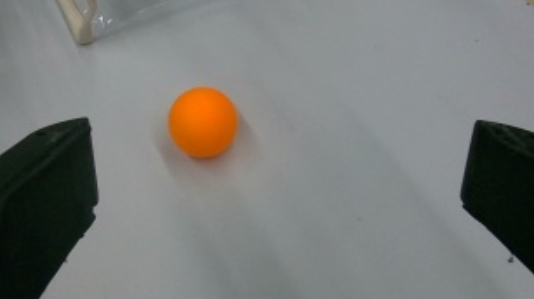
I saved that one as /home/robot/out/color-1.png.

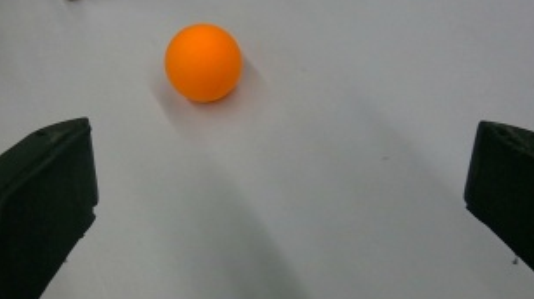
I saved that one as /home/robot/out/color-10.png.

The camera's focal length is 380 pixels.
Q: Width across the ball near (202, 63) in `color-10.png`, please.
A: 3.9 cm
